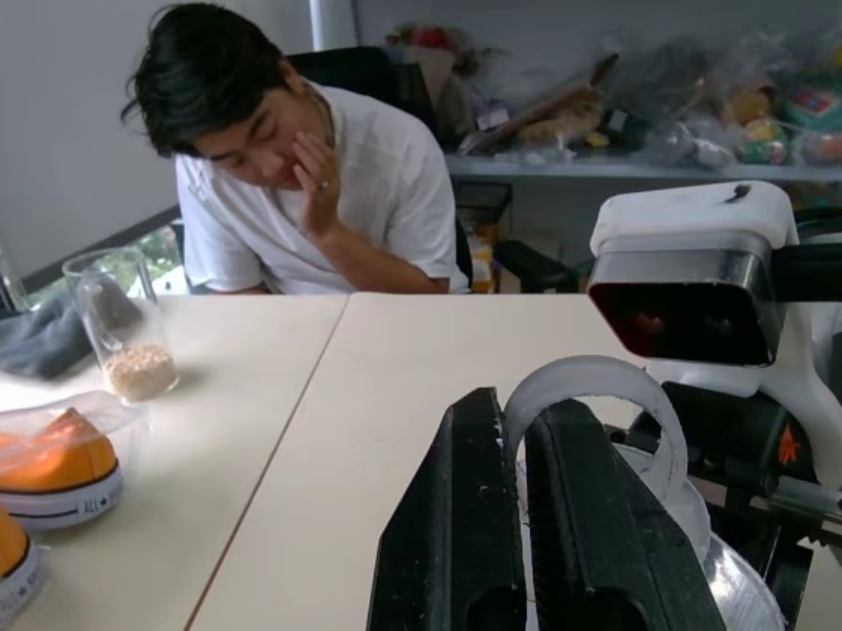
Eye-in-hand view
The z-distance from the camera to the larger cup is 48 centimeters.
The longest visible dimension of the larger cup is 13 centimeters.
